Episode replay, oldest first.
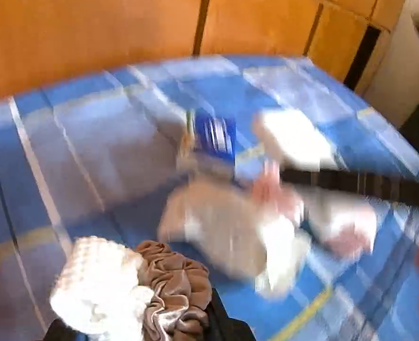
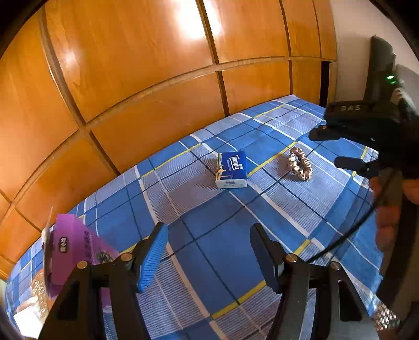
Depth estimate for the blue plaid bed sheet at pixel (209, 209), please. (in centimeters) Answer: Around 26.0 centimeters
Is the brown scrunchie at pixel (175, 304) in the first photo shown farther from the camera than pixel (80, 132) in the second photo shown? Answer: No
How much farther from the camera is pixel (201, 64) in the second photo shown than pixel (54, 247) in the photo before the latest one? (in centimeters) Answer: 16.5 centimeters
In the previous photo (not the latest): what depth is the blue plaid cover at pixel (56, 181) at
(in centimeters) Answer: Around 22.3 centimeters
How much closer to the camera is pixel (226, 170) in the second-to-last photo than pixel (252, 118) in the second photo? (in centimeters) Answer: 16.1 centimeters
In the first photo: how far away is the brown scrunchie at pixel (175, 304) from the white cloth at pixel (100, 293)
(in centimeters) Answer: Around 2.6 centimeters
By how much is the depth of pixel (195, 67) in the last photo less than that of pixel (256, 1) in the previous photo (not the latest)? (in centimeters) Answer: 14.9 centimeters
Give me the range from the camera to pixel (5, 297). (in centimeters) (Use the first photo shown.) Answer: Around 14.4 centimeters
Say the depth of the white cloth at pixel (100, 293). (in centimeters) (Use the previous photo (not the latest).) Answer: Around 8.1 centimeters
